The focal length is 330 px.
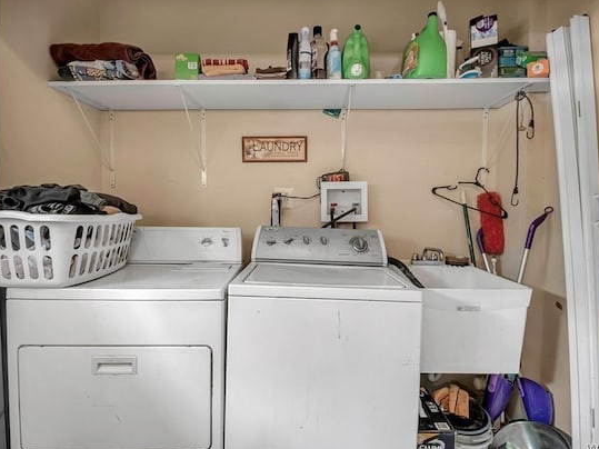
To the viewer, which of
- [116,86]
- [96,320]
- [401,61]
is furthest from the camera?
[401,61]

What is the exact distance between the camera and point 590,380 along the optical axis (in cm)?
133

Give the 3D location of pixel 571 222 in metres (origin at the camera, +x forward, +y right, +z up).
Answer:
(1.40, 1.15, 0.01)

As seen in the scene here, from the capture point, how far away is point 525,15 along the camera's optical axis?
67.6 inches

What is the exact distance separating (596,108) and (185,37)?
208 cm

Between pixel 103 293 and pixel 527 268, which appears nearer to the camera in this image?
pixel 103 293

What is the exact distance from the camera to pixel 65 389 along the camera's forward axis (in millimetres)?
1073

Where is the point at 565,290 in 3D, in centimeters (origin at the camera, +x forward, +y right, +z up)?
(152, 122, -30)

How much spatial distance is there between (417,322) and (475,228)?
1134 millimetres

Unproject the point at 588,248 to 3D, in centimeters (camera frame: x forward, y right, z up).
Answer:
(135, 118, -10)

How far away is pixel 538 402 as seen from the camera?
1.60 m

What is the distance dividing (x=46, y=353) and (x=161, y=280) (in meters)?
0.42

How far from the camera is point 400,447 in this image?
111 cm

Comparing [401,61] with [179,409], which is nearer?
[179,409]

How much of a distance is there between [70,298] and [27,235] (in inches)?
9.5

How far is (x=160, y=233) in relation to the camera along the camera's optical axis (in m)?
1.62

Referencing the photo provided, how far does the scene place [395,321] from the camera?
108cm

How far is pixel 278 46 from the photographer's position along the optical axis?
1933 millimetres

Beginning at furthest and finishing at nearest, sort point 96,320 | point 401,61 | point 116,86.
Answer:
point 401,61 > point 116,86 > point 96,320

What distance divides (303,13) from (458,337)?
6.22ft

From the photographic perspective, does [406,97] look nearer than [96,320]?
No

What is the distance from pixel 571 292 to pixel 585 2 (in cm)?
124

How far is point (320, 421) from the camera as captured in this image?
1106mm
